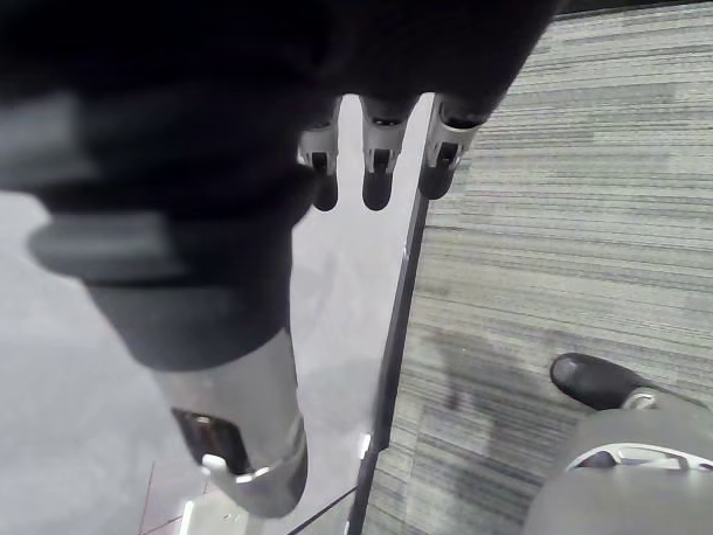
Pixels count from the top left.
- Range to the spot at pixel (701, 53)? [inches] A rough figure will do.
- ~22in
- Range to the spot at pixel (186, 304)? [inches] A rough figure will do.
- ~2in
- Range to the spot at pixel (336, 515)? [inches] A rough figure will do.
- ~22in
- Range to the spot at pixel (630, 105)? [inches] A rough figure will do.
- ~23in
